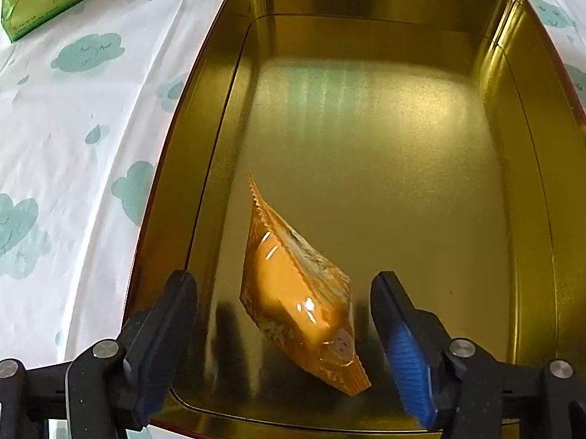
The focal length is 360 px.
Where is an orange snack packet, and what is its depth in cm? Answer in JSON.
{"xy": [301, 292], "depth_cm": 10.2}
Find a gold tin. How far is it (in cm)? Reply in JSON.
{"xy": [193, 116], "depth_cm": 14.6}
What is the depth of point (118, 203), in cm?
17.4
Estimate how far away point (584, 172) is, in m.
0.12
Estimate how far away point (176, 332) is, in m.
0.09
